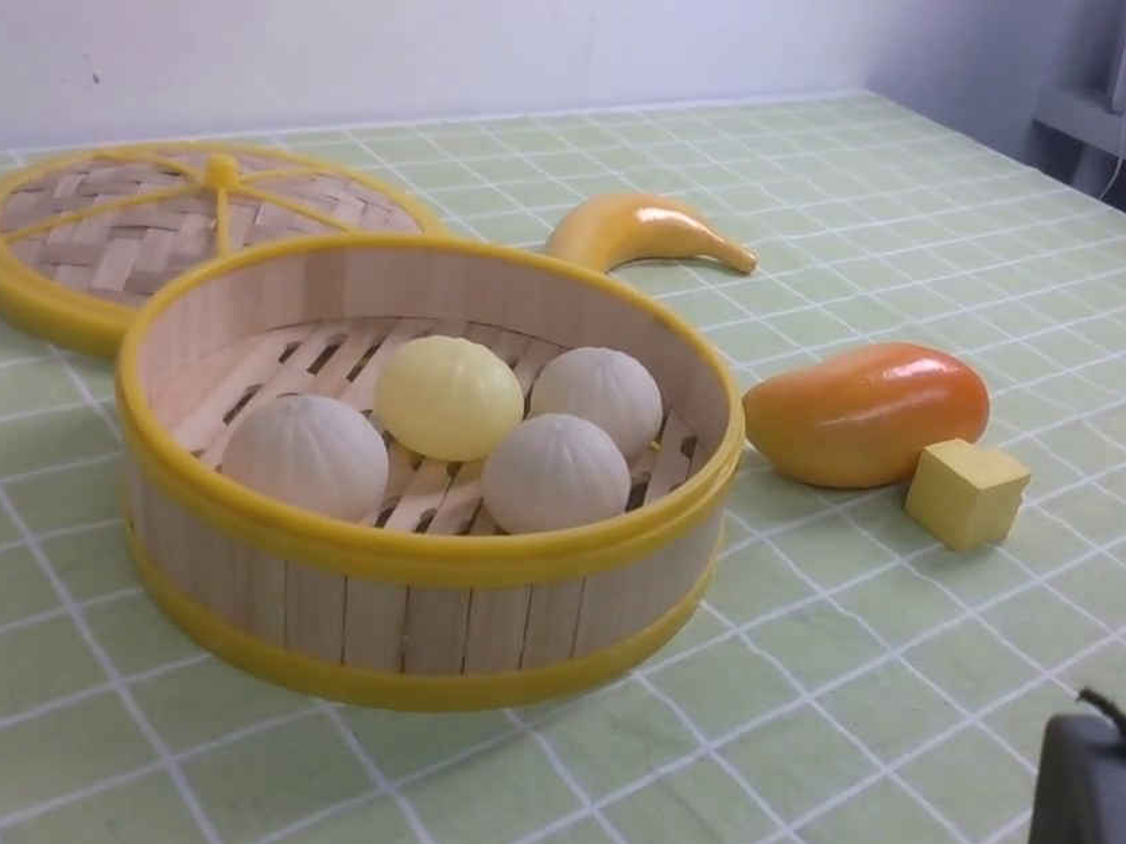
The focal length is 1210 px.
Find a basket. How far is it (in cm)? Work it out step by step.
Location: (418, 610)
Opposite edges: (125, 472), (733, 472)
Apparent size = 733 - 125 = 608 px
Actual size ≈ 19.8 cm
Distance = focal length · actual size / apparent size = 1210 · 19.8 / 608 = 39.4 cm
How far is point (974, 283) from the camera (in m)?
0.791
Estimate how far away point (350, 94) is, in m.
0.805
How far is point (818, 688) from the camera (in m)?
0.436
